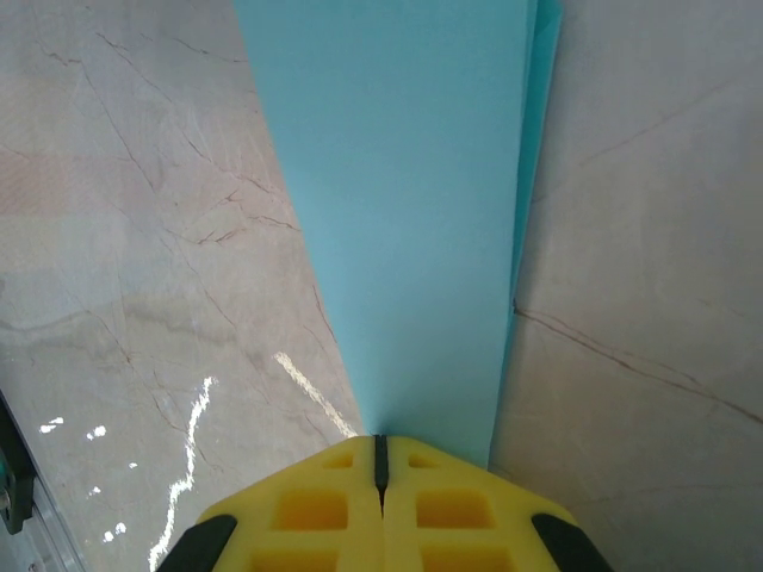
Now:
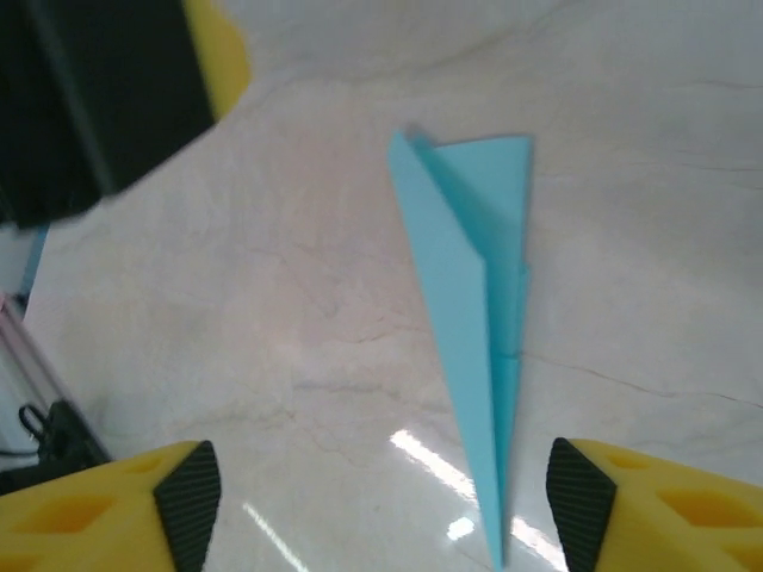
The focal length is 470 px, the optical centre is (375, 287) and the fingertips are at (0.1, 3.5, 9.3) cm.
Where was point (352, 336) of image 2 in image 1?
[191, 232]
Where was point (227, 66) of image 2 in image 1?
out of view
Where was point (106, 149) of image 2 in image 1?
out of view
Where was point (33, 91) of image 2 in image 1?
out of view
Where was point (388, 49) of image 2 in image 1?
out of view
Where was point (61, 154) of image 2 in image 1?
out of view
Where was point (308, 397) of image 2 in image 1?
[143, 334]
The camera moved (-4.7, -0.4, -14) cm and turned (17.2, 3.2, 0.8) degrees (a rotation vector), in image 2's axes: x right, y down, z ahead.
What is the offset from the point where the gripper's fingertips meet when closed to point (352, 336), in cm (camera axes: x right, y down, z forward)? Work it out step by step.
Match in image 1: (191, 232)
Lens distortion: small
Corrected for the turn = (191, 232) rotated by (-17.2, -3.2, -0.8) degrees = (158, 378)
Parallax in x = 158 - 352 = -194 px
Pixels from centre = 158 - 375 = -217 px
Depth = (focal length · move right - pixels from centre · move ahead) / parallax = (470 · (-4.7) - (-217) · (-14)) / (-194) = (-2209 - 3038) / (-194) = -5247 / (-194) = 27.0 cm
Right of the camera = (x - centre x) · depth / focal length = (352 - 375) · 27.0 / 470 = -1.3 cm
Down from the camera = (y - centre y) · depth / focal length = (336 - 287) · 27.0 / 470 = 2.8 cm
From the fingertips = (right, down, depth) - fingertips = (-1.3, 2.8, 27.0) - (0.1, 3.5, 9.3) = (-1.4, -0.7, 17.7) cm
Between the fingers? no
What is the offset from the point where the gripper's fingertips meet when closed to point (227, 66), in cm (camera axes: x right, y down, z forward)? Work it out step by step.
Match in image 1: out of view, so can't triangulate
Depth by eye ≈ 13.1 cm
Right of the camera = (x - centre x) · depth / focal length = (227 - 375) · 13.1 / 470 = -4.1 cm
Down from the camera = (y - centre y) · depth / focal length = (66 - 287) · 13.1 / 470 = -6.2 cm
From the fingertips = (right, down, depth) - fingertips = (-4.1, -6.2, 13.1) - (0.1, 3.5, 9.3) = (-4.2, -9.7, 3.8) cm
Between the fingers? no
